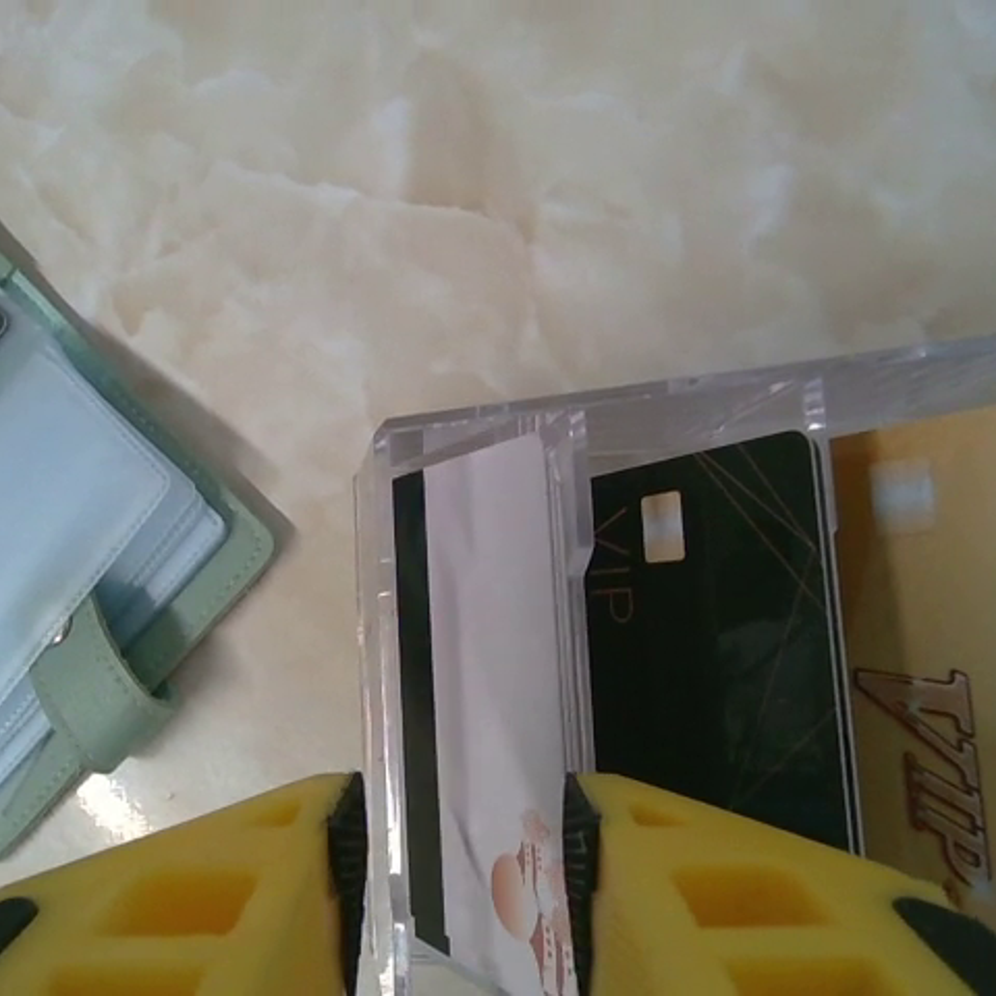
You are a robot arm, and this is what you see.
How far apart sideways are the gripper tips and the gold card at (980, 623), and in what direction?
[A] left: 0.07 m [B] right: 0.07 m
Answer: [B] right: 0.07 m
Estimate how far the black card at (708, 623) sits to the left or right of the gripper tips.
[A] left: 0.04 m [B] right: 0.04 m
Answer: [B] right: 0.04 m
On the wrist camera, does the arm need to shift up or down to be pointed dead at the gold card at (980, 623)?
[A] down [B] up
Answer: [B] up
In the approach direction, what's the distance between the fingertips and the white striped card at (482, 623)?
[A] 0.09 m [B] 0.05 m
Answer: [B] 0.05 m
